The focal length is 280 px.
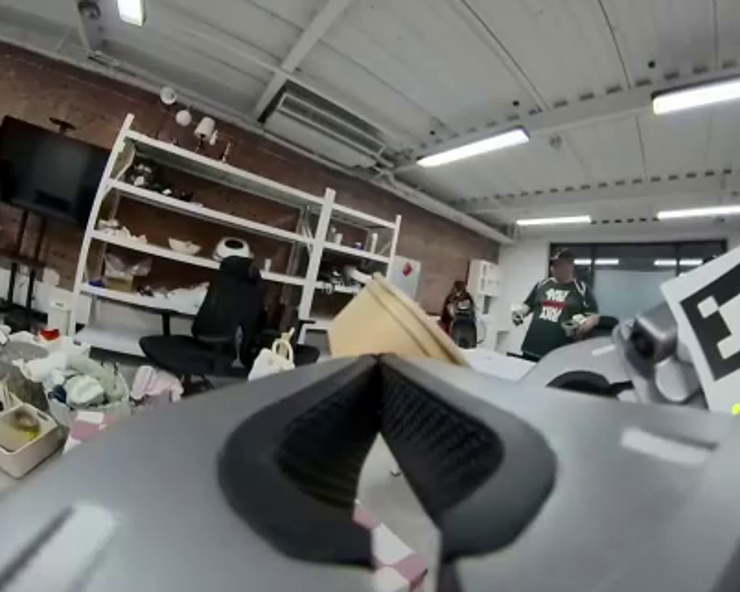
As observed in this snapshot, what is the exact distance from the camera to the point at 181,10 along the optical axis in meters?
1.11

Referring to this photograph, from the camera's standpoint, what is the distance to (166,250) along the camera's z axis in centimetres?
185.5

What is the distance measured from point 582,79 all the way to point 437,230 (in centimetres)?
324.0

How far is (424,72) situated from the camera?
1.65 meters

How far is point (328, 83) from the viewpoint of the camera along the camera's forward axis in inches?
77.72

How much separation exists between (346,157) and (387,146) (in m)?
0.54

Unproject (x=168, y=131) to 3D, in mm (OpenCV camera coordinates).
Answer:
(-2016, -1500, 2031)

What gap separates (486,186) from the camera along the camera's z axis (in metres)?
3.65

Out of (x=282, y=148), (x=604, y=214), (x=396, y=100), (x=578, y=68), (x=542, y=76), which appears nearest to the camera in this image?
(x=578, y=68)

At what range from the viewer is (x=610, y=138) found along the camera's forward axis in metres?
1.82

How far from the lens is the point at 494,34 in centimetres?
114.2

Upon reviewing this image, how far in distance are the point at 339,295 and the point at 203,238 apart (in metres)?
1.66

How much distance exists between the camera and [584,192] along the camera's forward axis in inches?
117.74

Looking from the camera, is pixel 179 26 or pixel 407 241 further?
pixel 407 241

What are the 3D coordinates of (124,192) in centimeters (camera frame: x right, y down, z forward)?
(-206.5, -74.0, 174.6)

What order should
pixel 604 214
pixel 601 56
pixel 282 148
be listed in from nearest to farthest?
pixel 601 56, pixel 282 148, pixel 604 214

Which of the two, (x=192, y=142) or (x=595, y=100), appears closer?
(x=595, y=100)

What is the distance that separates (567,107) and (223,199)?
327.0 centimetres

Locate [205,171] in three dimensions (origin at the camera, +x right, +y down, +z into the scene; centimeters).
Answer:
(-152.3, -106.3, 212.5)

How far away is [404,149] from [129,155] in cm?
292.9

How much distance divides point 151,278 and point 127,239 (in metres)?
0.55

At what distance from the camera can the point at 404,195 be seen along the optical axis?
146.47 inches

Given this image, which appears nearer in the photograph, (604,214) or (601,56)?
(601,56)
